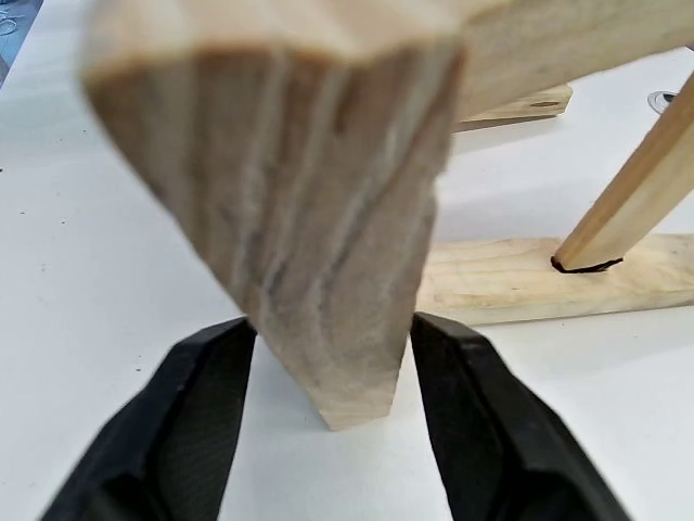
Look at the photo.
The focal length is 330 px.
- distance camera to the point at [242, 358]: 8.2 centimetres
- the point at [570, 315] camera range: 16.7 centimetres
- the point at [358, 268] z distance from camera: 6.3 centimetres
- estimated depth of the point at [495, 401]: 5.9 centimetres
